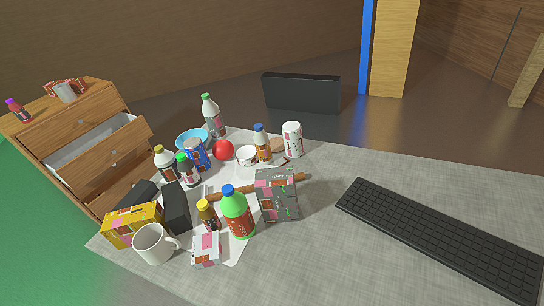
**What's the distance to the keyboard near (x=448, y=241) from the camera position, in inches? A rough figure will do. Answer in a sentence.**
Its depth is about 24 inches.

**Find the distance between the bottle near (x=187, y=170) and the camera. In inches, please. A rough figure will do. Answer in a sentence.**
It's about 34 inches away.

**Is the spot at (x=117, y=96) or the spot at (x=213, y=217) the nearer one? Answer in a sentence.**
Pretty sure it's the spot at (x=213, y=217).

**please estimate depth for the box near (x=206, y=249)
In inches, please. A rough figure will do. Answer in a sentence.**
Its depth is about 27 inches.

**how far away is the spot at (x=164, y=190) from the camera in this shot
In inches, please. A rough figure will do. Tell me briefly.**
32 inches, roughly.

